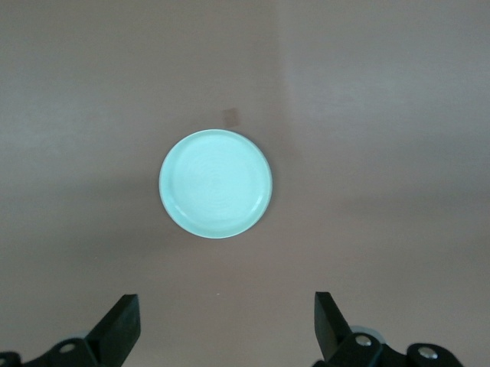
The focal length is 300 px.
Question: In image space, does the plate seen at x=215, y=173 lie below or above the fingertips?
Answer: above

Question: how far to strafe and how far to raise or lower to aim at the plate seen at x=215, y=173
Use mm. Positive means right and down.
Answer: -45, -54

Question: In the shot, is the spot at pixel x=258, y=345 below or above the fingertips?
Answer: below

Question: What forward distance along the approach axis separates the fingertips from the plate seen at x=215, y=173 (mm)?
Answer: 350

